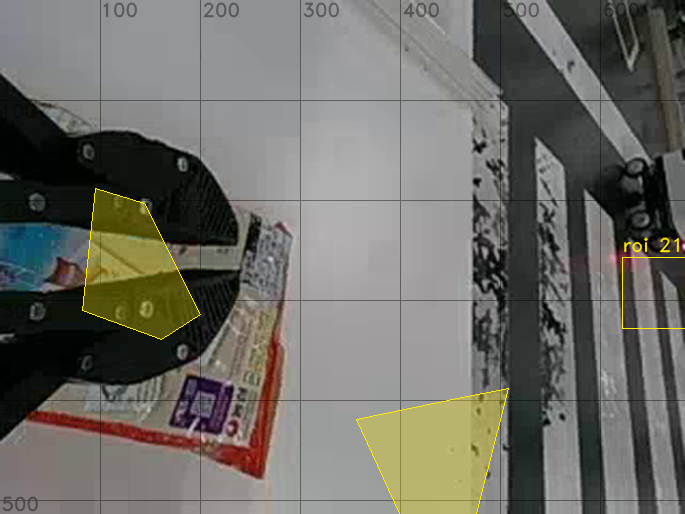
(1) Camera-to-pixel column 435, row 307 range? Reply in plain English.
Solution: Pixel column 435, row 307 sits about 19.3 in away.
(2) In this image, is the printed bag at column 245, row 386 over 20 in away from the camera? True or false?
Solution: false
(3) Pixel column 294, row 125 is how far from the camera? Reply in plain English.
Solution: That's 16.0 in.
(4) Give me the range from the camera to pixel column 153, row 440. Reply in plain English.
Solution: It's 9.2 in away.
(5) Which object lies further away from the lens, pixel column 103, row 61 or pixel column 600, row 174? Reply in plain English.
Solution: I'd go with pixel column 600, row 174.
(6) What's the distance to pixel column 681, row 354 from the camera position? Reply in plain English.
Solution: Roughly 164.1 in from the viewpoint.
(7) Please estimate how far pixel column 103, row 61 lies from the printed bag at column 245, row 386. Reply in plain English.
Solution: 8.8 in
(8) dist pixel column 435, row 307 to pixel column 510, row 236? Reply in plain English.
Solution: It's about 74.7 in.
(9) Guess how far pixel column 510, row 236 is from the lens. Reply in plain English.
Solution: I'd say 88.0 in.
